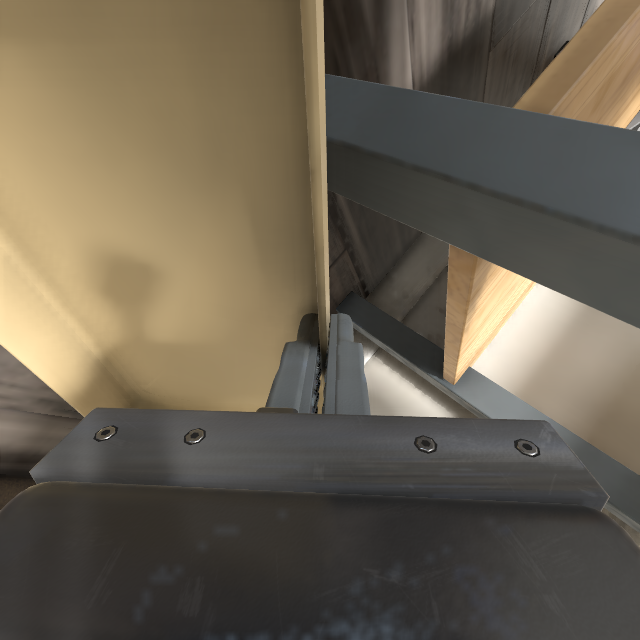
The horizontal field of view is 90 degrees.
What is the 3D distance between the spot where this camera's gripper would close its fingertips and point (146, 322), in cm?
12.5

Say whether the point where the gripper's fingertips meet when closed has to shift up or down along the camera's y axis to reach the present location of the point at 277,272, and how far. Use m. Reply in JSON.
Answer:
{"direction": "up", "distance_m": 0.029}

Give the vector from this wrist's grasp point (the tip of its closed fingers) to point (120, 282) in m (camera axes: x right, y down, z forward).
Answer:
(-0.119, -0.027, 0.020)

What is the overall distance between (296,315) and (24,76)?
140 mm

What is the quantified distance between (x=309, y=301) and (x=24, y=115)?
137mm

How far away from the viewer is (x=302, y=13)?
2.38 inches

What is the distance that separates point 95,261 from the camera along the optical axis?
0.576 ft

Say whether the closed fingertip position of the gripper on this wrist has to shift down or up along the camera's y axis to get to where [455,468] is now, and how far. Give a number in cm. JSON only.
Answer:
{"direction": "down", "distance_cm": 2.4}

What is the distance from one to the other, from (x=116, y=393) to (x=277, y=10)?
0.949 ft

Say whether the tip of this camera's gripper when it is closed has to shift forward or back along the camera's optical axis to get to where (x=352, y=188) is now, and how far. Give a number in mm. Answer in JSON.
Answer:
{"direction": "forward", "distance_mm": 46}

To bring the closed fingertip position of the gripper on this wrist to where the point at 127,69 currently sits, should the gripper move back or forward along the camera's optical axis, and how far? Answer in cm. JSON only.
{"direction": "back", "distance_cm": 5.8}

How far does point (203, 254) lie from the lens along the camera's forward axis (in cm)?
15.6

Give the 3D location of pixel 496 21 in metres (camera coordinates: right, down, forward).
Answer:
(0.275, -0.464, 0.492)

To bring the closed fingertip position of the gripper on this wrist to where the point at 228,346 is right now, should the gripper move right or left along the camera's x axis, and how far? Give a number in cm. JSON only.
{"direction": "left", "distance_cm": 6.3}

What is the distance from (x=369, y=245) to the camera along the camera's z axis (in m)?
0.58

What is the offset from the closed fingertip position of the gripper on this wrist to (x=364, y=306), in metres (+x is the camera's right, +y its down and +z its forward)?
(0.080, -0.031, 0.432)

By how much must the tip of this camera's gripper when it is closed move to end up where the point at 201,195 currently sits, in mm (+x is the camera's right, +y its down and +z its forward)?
(-53, -58, -30)

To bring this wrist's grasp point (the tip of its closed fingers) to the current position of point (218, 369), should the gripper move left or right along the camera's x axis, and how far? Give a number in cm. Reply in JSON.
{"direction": "left", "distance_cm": 7.7}

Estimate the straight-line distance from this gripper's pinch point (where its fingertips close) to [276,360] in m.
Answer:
0.06

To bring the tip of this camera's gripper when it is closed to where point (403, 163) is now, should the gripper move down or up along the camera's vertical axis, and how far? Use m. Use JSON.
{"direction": "up", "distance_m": 0.084}
